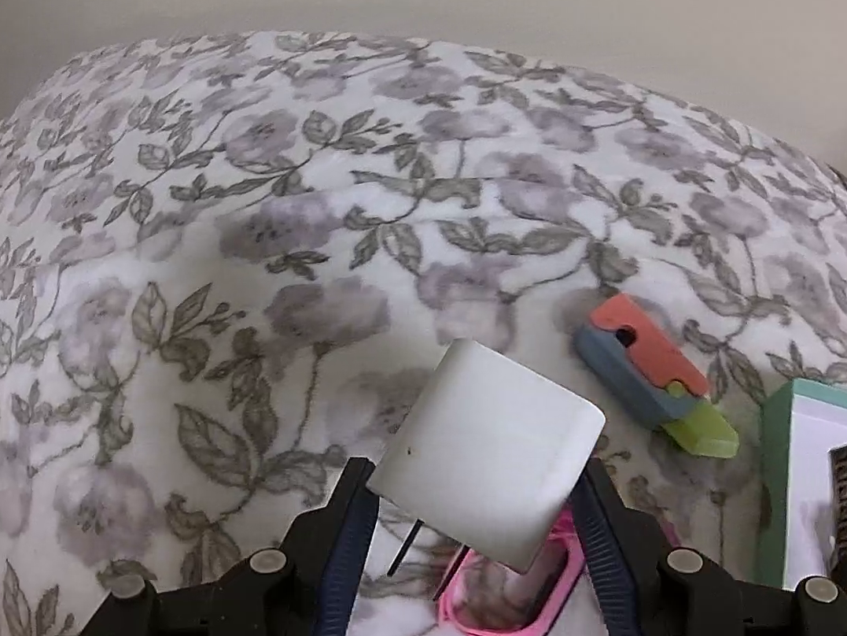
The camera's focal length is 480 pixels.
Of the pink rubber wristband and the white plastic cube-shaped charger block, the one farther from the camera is the pink rubber wristband.
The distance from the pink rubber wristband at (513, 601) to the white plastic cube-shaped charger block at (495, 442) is 4.8 inches.
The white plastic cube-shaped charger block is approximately 1.6 inches in width.
